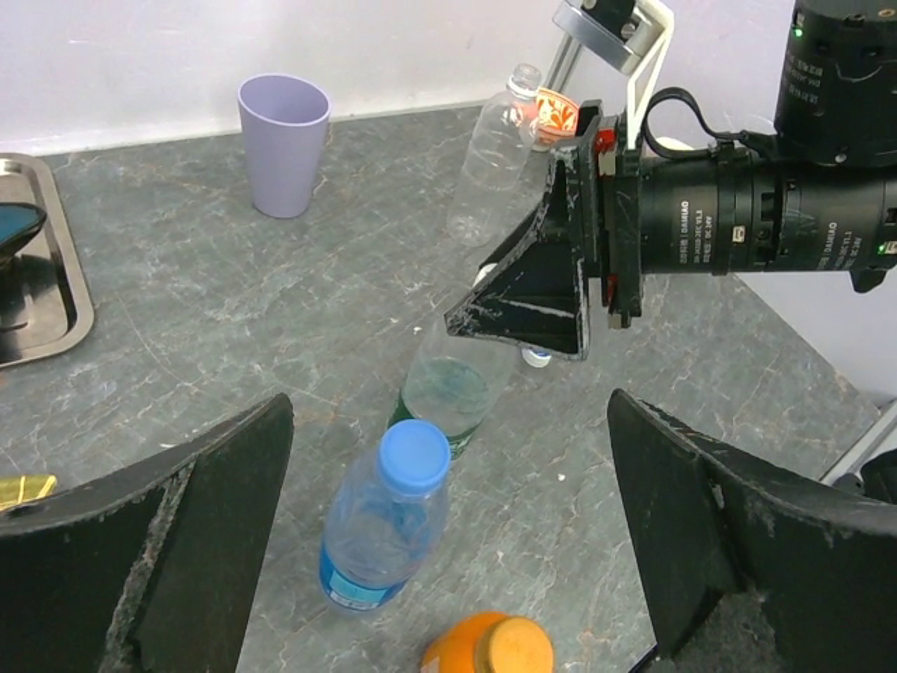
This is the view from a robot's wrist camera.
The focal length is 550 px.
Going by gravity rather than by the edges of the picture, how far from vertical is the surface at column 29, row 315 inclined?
90°
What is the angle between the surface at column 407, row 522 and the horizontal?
80°
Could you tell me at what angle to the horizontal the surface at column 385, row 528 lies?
82°
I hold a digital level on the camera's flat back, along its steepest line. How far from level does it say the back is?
40°
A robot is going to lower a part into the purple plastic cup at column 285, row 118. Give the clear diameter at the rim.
8 cm
